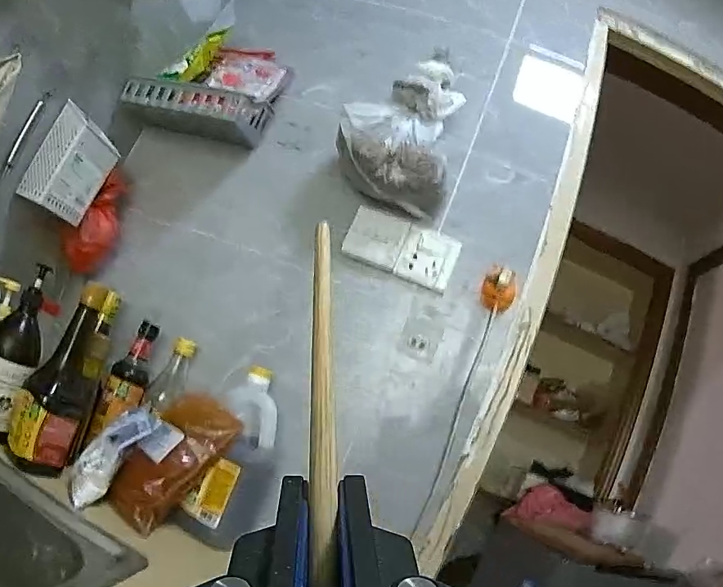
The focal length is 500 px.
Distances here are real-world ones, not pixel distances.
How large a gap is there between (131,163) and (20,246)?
274mm

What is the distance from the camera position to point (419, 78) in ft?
2.453

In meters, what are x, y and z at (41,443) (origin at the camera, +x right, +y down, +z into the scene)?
(-0.398, 0.177, 0.512)

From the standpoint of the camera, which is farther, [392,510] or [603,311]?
[603,311]

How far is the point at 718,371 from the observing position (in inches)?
54.45

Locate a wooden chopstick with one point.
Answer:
[321,385]

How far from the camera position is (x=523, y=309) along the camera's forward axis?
74.4 cm

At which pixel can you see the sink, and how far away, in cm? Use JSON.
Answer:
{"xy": [53, 508], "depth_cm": 45.6}

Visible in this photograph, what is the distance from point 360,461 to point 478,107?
2.041ft

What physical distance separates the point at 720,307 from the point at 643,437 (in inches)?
23.53

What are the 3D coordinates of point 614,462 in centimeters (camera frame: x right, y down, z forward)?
(102.5, 63.2, 174.0)

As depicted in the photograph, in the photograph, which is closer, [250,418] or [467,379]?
[250,418]

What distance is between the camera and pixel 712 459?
3.963 ft

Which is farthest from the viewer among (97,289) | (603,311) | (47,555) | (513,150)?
(603,311)

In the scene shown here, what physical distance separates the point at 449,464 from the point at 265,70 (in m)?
0.709

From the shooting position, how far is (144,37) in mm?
752

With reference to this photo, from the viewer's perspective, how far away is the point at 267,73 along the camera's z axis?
2.639ft

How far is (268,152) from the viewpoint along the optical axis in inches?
32.48

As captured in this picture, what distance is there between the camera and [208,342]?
74.6 centimetres
